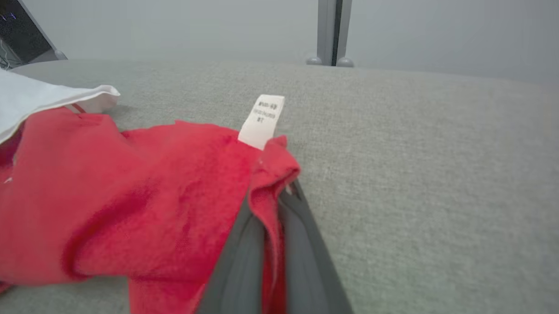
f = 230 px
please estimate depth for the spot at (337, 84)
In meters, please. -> 0.216
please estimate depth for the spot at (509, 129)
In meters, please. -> 0.155
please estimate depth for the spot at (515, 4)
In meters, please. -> 0.339
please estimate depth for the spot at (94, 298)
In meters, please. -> 0.100
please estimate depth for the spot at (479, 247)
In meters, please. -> 0.103
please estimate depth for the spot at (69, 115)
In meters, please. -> 0.158
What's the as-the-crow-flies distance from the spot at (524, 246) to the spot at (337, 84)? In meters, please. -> 0.172
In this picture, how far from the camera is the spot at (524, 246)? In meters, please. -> 0.101
